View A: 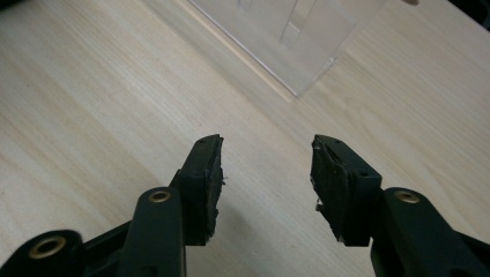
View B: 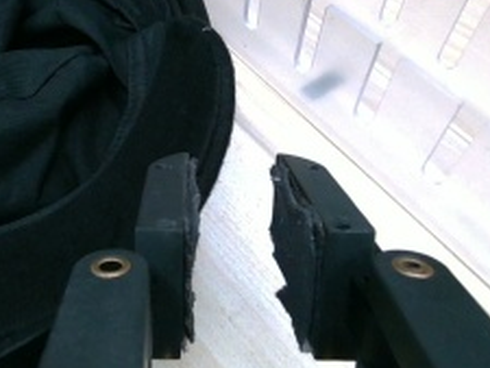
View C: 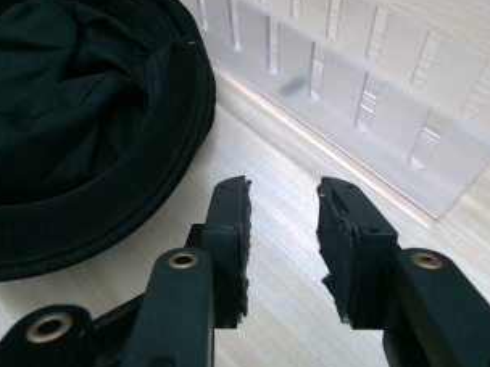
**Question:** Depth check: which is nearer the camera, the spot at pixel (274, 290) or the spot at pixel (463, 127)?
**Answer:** spot at pixel (463, 127)

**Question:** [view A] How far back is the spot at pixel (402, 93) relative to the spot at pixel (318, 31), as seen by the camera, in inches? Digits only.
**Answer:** 4

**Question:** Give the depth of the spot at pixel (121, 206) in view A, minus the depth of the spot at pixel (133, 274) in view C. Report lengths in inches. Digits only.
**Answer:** -3

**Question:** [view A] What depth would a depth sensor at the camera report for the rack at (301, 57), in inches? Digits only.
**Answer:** 6

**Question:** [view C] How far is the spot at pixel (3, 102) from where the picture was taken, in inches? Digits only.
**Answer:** 8

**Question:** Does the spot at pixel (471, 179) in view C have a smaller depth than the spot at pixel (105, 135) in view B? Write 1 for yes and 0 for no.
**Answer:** 1

